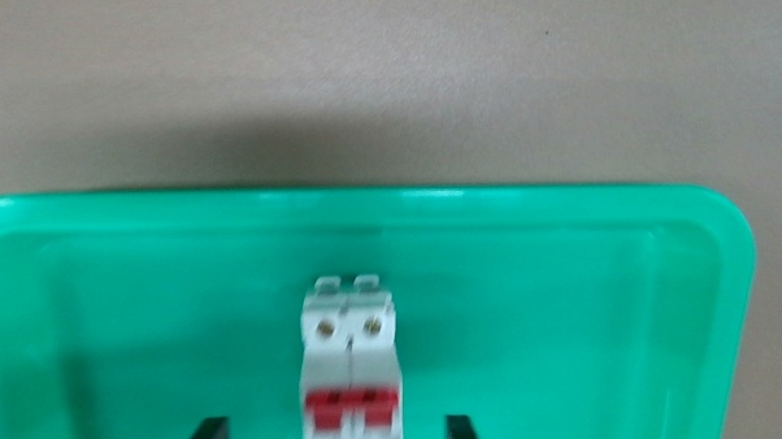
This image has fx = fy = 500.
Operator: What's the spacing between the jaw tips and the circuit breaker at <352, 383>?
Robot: It's 0.7in.
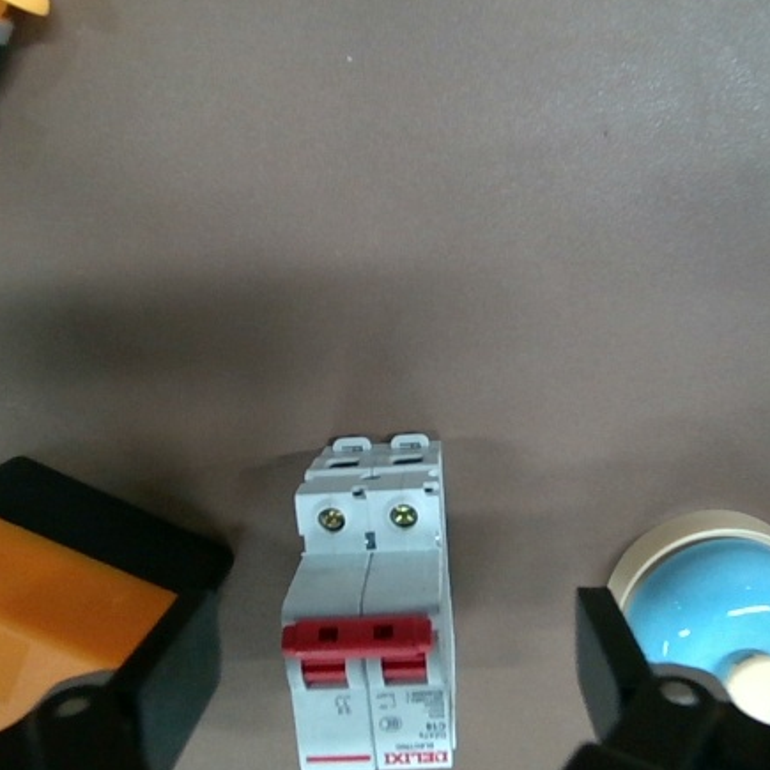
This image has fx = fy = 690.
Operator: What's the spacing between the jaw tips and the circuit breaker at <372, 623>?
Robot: It's 0.8in.
